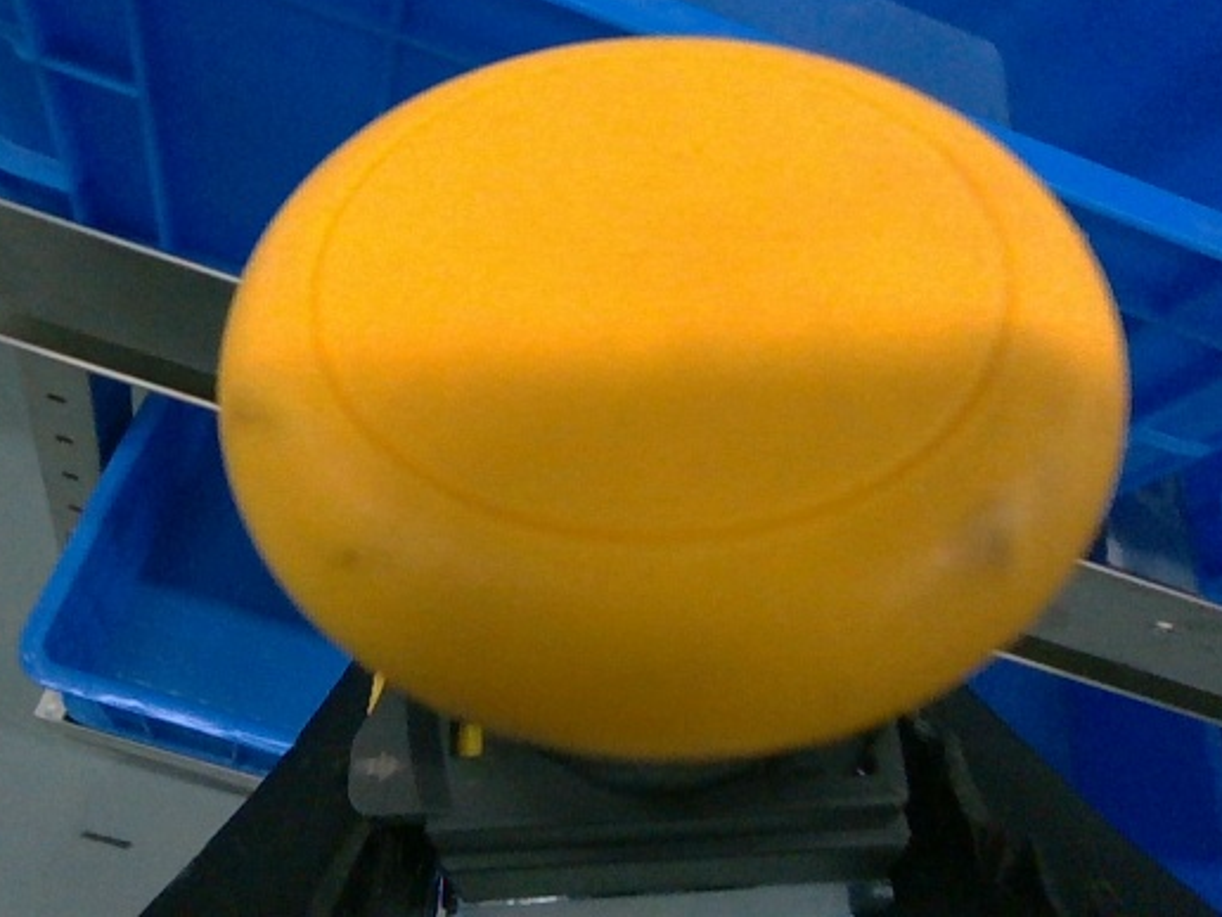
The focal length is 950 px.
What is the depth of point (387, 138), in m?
0.072
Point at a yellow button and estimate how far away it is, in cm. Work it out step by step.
Pixel: (678, 406)
Endpoints: (221, 398), (1123, 398)
Size in the image = 1123 - 221 = 902 px
Actual size: about 6.1 cm
Depth = focal length * actual size / size in the image = 950 * 6.1 / 902 = 6.4 cm
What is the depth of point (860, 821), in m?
0.067
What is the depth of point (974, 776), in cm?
6.7
